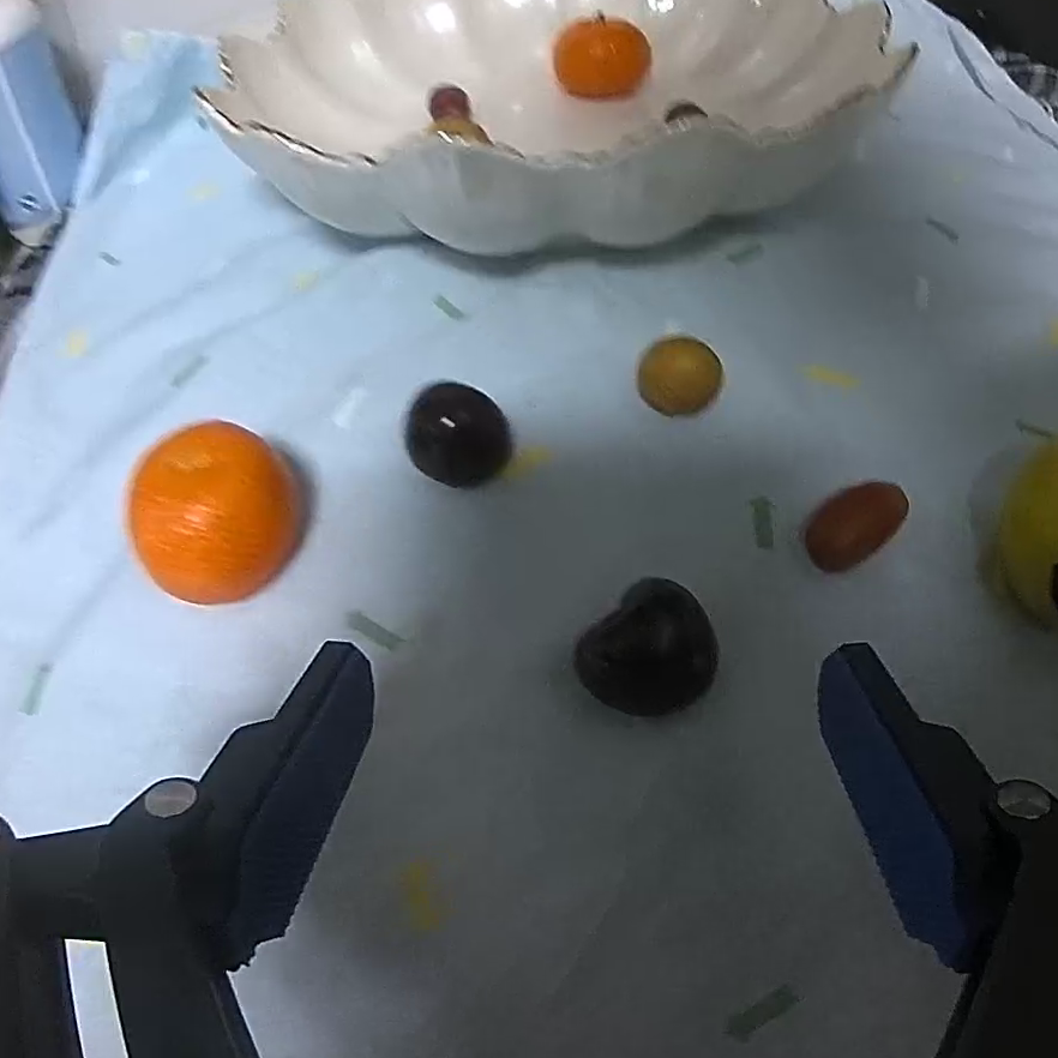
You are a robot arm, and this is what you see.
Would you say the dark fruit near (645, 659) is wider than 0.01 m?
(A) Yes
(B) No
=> A
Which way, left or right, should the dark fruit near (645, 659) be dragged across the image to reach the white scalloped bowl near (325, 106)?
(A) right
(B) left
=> B
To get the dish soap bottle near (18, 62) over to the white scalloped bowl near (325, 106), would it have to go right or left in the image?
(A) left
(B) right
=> B
